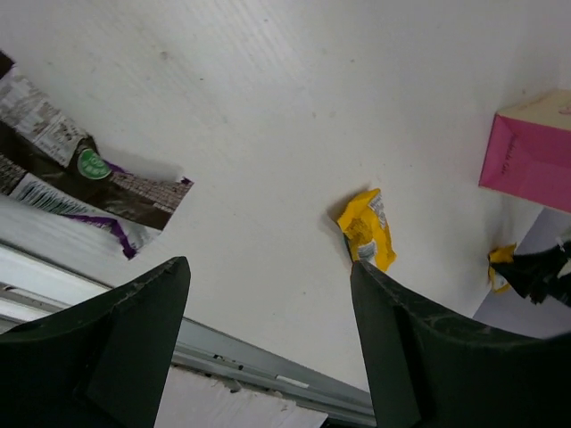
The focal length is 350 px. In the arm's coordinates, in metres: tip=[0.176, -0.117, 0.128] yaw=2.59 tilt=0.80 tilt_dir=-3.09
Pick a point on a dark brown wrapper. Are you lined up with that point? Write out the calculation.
Dark brown wrapper: pixel (81, 174)
Going straight down, the gripper lands at: (177, 196)
Offset right in the picture ≈ -0.047 m
Offset up in the picture ≈ 0.024 m
Picture right, in the arm's axes = (cos(yaw), sin(yaw)) = (cos(2.59), sin(2.59)) = (-0.852, 0.524)
Picture up, in the arm's axes = (-sin(yaw), cos(yaw)) = (-0.524, -0.852)
Move = offset right × picture right + offset up × picture up = -0.047 × (-0.852, 0.524) + 0.024 × (-0.524, -0.852) = (0.027, -0.045) m
Goal = tip + move = (0.176, -0.117) + (0.027, -0.045) = (0.203, -0.162) m
Distance to move = √(0.027² + (-0.045)²) = 0.052 m
Lined up (within 0.02 m)? 0.052 ≥ 0.02, so no
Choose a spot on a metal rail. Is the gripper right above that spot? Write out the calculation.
Metal rail: pixel (233, 358)
Going straight down, the gripper lands at: (177, 196)
Offset right in the picture ≈ 0.044 m
Offset up in the picture ≈ -0.191 m
Picture right, in the arm's axes = (cos(yaw), sin(yaw)) = (cos(2.59), sin(2.59)) = (-0.852, 0.524)
Picture up, in the arm's axes = (-sin(yaw), cos(yaw)) = (-0.524, -0.852)
Move = offset right × picture right + offset up × picture up = 0.044 × (-0.852, 0.524) + (-0.191) × (-0.524, -0.852) = (0.063, 0.186) m
Goal = tip + move = (0.176, -0.117) + (0.063, 0.186) = (0.239, 0.069) m
Distance to move = √(0.063² + 0.186²) = 0.196 m
Lined up (within 0.02 m)? 0.196 ≥ 0.02, so no
